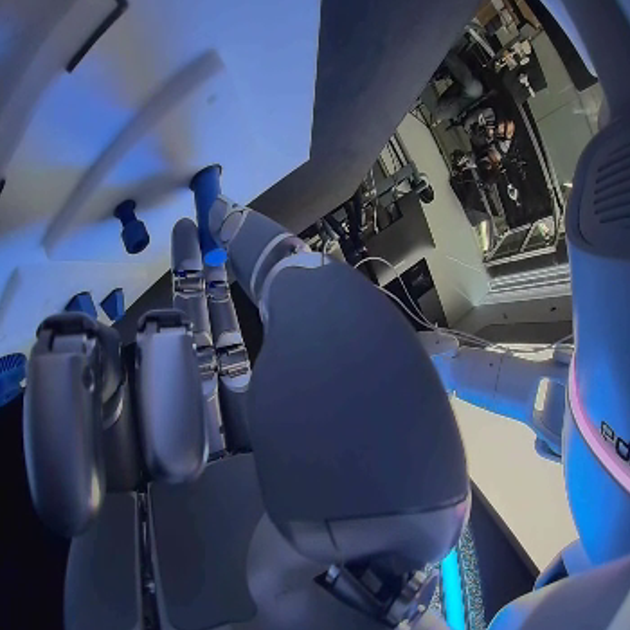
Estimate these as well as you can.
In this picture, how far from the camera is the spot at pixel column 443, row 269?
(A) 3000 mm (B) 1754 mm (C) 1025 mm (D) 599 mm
A
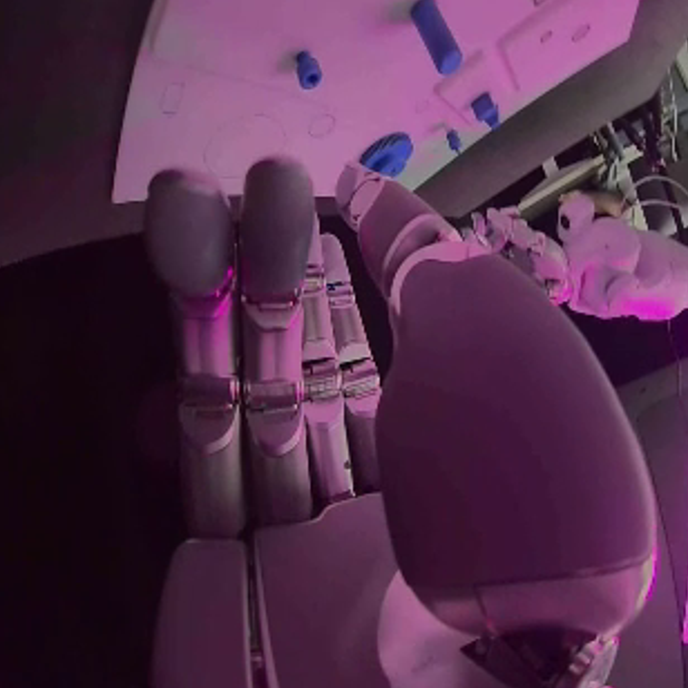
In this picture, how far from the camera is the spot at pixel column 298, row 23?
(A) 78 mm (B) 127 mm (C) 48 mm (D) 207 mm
B
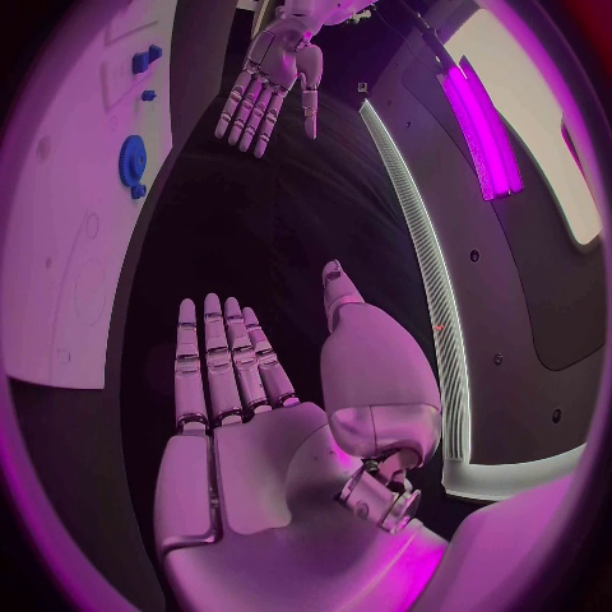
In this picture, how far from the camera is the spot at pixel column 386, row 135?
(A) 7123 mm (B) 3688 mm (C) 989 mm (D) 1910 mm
D
